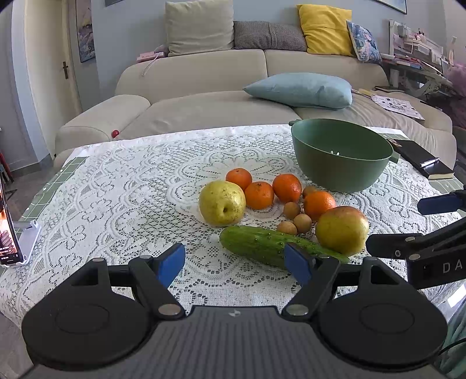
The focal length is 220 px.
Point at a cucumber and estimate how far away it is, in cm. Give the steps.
Location: (262, 245)
Edge pixels: (279, 267), (288, 234)
Size in the image = √((288 - 279)² + (267 - 234)²) = 34 px
True size ≈ 3.8 cm
Depth = focal length × true size / size in the image = 220 × 3.8 / 34 = 24.6 cm
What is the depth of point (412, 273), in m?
0.083
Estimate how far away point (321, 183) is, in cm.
33.7
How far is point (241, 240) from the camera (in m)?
0.241
